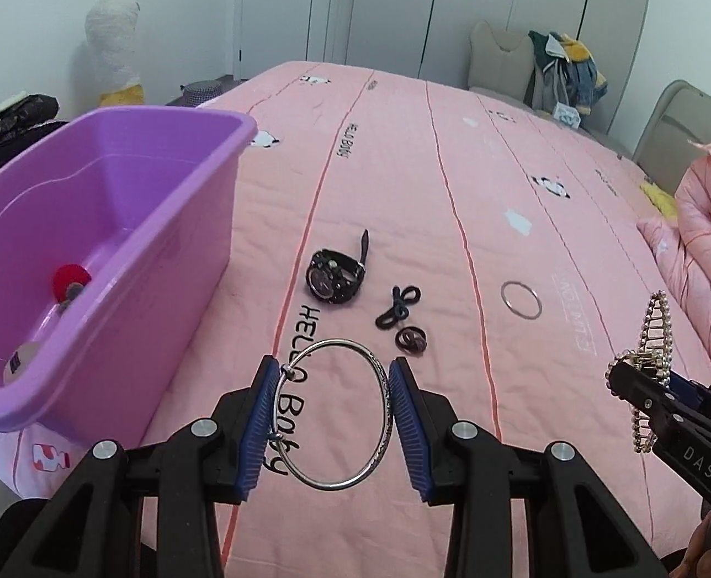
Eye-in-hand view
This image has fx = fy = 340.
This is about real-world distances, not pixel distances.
How far off is pixel (96,126) from pixel (475,64)? Tell me briefly.
Answer:
Pixel (475,64) and pixel (96,126) sit about 81.5 inches from each other.
What's the range from the camera to pixel (531,254)? Tell me briefly.
Answer:
The photo places pixel (531,254) at a depth of 21.5 inches.
Depth of pixel (307,74) from the viewer? Use a full sentence.
Answer:
Relative to the camera, pixel (307,74) sits at a depth of 43.6 inches.
is pixel (96,126) nearer to camera compared to pixel (475,64)
Reply YES or NO.
Answer:
YES
pixel (271,122) vs pixel (202,227), which is further away
Use a full sentence.
Answer:
Ranking pixel (271,122) and pixel (202,227) by depth, the farther comes out as pixel (271,122).
Measure pixel (271,122) to pixel (202,227), straight line. Use a full sentence.
Answer:
The direct distance between pixel (271,122) and pixel (202,227) works out to 22.9 inches.
